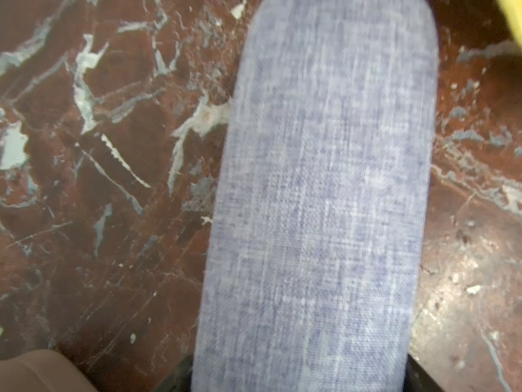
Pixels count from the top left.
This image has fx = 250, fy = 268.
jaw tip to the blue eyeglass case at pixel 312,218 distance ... 60 mm
